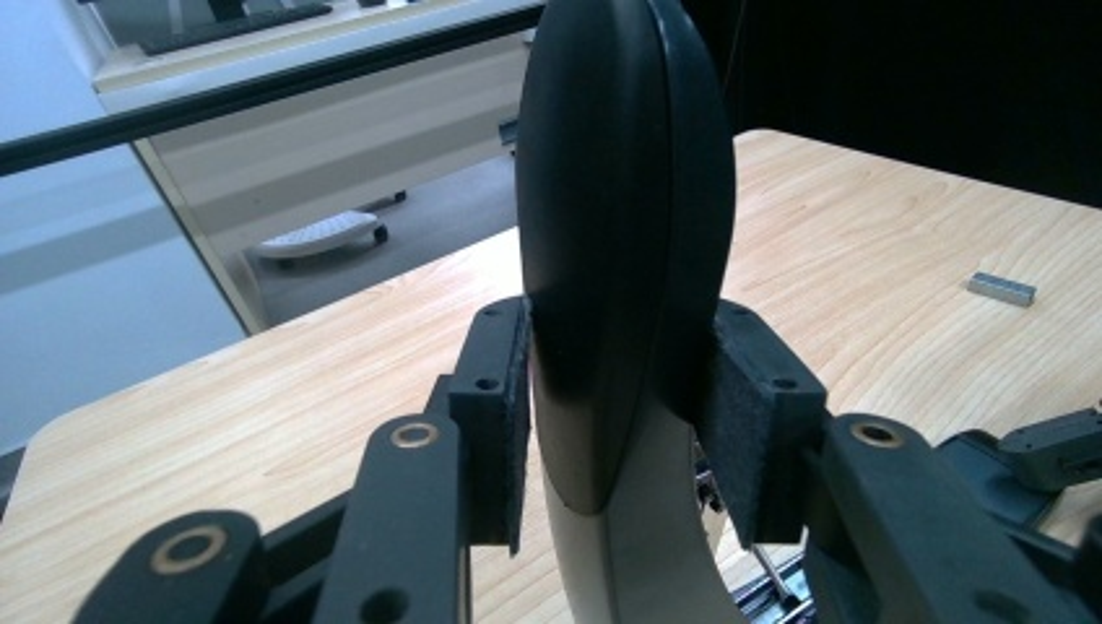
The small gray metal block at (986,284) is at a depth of 0.388 m.
